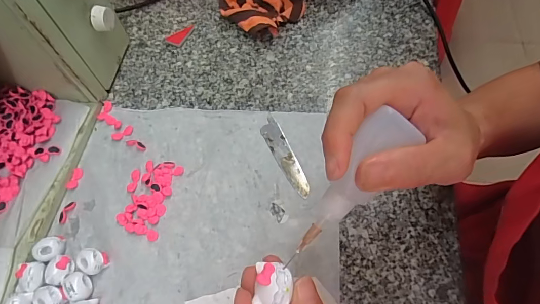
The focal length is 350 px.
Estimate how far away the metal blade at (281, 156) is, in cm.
37.6
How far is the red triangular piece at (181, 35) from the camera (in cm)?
46.8
